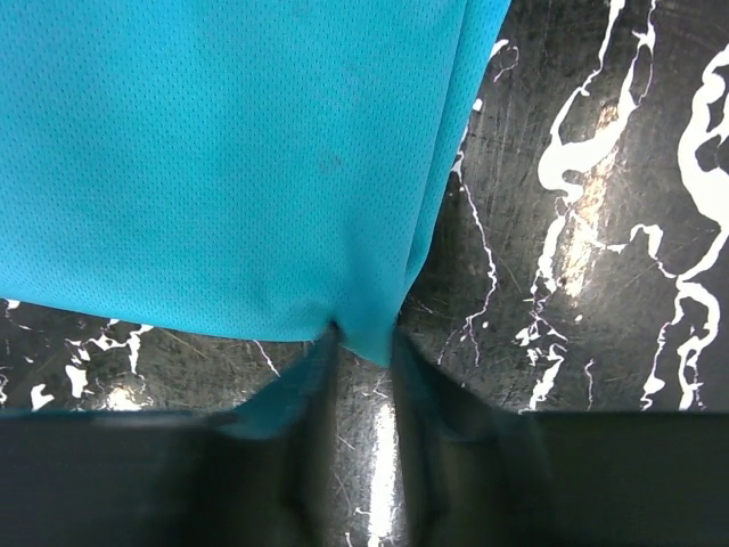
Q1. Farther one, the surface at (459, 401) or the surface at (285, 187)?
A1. the surface at (285, 187)

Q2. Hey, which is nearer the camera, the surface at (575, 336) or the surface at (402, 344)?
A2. the surface at (402, 344)

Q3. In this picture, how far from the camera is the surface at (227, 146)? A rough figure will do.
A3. 122 mm

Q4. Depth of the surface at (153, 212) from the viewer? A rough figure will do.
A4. 129 mm

